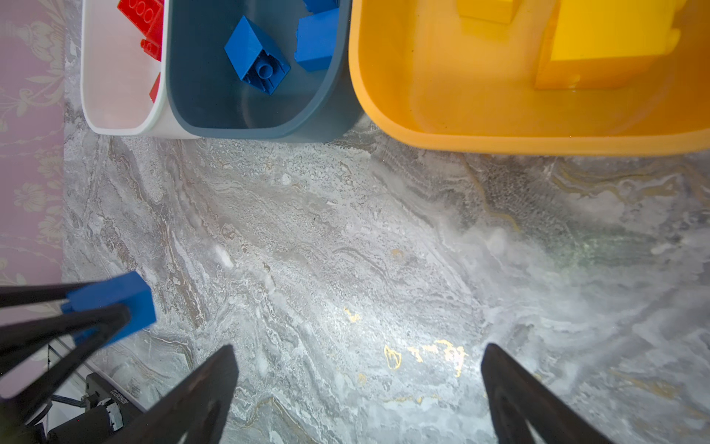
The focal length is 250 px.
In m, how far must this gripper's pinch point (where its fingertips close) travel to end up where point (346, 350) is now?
0.124

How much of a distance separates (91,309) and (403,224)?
21.6 cm

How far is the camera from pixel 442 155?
0.170 m

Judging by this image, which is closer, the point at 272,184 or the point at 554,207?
the point at 554,207

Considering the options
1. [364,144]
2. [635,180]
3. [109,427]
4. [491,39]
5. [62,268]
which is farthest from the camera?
[62,268]

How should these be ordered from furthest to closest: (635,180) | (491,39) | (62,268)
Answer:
(62,268), (491,39), (635,180)

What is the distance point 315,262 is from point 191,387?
143mm

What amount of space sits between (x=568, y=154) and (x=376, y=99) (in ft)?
0.273

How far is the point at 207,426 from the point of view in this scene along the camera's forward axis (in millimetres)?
82

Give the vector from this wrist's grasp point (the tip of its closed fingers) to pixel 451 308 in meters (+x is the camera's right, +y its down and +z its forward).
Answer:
(0.065, 0.008, 0.075)

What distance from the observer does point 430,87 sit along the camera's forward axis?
0.553 ft

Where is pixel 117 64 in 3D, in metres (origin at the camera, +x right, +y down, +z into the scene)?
(-0.277, -0.164, 0.287)

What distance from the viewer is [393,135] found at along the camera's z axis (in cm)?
11.6

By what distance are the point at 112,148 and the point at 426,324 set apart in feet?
1.631

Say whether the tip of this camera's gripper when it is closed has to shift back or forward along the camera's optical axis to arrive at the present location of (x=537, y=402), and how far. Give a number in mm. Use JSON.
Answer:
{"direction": "back", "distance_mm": 29}

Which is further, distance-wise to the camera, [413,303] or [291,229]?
[291,229]

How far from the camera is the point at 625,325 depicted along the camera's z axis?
131 millimetres

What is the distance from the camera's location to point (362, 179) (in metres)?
0.197

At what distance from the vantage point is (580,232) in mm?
139

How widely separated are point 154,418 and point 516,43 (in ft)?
0.732

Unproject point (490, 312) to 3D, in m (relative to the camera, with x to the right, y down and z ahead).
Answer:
(0.085, 0.058, 0.159)

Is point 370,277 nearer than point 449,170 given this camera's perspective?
No

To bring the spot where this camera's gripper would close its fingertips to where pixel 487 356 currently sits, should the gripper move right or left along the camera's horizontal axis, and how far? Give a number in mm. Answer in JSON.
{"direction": "right", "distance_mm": 47}

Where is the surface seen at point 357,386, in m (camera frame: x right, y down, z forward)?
(0.000, 0.128, 0.201)

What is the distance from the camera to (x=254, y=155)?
0.816 feet

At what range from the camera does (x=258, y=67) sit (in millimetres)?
208

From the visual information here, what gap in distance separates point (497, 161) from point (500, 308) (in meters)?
0.086
